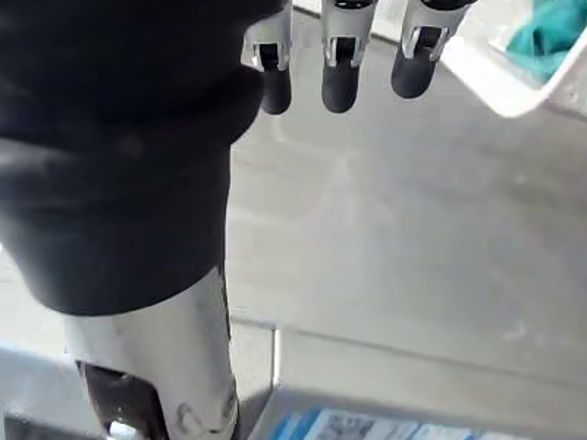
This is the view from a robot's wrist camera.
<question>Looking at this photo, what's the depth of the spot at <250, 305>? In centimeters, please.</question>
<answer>19.9 cm</answer>
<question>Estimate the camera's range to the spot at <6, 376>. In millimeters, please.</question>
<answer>166 mm</answer>
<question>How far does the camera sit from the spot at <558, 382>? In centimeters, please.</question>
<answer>22.6 cm</answer>
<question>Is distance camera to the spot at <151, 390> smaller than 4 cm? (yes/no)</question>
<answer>no</answer>
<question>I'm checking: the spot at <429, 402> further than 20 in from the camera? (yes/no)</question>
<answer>no</answer>
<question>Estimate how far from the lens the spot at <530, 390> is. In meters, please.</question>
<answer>0.218 m</answer>
